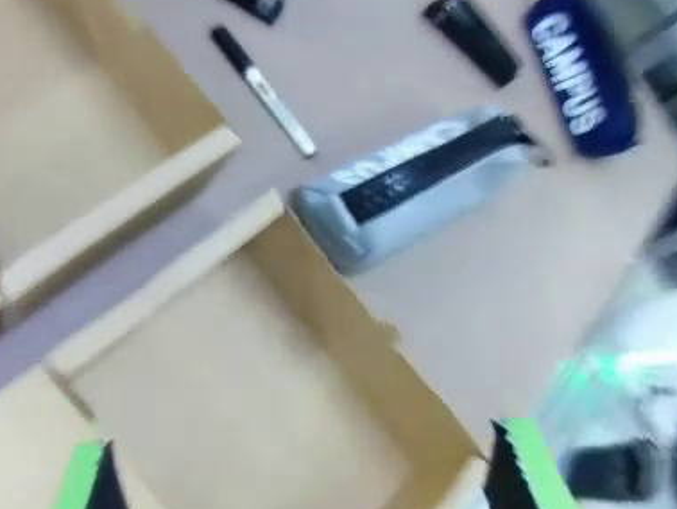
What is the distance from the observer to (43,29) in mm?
454

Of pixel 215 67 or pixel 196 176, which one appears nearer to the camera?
pixel 196 176

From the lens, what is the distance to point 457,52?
698mm

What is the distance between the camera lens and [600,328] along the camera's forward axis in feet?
2.902

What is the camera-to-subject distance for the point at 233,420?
440 mm

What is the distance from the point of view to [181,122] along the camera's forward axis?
449 millimetres

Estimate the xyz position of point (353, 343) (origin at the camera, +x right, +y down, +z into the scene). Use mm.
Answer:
(11, 64, 466)

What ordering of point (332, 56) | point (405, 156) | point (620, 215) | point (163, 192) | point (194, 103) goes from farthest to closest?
point (620, 215), point (332, 56), point (405, 156), point (194, 103), point (163, 192)

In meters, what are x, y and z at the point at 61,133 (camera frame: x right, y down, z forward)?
(-0.200, -0.090, 0.439)

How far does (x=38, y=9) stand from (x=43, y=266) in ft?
0.857

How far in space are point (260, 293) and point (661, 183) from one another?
25.86 inches

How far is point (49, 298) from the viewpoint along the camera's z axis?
0.382 meters

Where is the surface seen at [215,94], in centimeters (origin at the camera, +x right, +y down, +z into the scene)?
(-9.9, -13.3, 51.8)

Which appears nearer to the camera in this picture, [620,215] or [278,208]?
[278,208]

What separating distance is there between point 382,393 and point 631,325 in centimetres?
57.1

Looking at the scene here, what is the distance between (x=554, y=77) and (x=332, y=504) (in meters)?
0.571

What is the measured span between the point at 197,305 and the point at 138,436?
103mm

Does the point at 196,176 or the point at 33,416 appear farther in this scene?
the point at 196,176

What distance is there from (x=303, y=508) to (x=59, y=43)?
0.400 meters

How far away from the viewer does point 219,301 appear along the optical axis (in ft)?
1.519

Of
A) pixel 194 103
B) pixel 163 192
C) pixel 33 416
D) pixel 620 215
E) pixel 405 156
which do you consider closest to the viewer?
pixel 33 416

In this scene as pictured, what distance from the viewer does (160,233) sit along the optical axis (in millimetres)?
455

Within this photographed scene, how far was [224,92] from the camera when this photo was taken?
52.3 cm
